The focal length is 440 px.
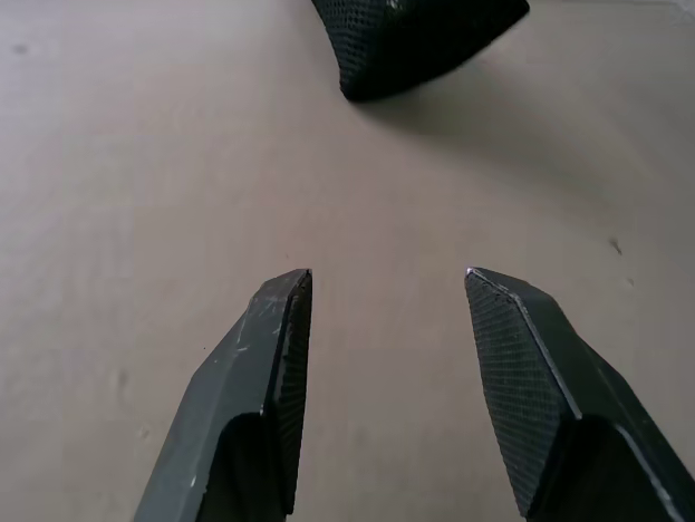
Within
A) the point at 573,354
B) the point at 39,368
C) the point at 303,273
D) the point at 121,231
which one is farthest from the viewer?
the point at 121,231

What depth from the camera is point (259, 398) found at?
0.061m

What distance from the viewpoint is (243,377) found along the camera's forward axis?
6.5cm

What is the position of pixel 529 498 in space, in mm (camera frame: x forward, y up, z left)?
(67, -36, -28)

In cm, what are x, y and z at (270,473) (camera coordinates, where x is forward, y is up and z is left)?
(6.4, -3.1, 1.1)

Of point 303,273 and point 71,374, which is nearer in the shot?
point 303,273

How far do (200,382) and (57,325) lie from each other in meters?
0.086

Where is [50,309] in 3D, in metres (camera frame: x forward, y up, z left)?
(0.129, -0.014, 0.087)

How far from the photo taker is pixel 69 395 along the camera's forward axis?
117 mm

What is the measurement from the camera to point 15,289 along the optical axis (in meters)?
0.130

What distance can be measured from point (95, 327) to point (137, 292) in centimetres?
1.5

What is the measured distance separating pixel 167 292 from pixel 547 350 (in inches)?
4.46

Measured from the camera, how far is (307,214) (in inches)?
6.57

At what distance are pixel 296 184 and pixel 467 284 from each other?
9.6cm

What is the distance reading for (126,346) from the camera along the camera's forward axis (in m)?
0.128

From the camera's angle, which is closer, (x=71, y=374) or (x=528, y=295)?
(x=528, y=295)

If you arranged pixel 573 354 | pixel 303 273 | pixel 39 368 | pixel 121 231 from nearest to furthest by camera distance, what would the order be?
pixel 573 354 < pixel 303 273 < pixel 39 368 < pixel 121 231

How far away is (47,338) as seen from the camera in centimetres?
12.4

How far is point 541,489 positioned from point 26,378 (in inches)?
4.93

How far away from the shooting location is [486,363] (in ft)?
0.292

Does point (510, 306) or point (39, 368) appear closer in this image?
point (510, 306)

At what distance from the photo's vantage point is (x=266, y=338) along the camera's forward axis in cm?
7.1

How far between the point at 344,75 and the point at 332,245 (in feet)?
0.355
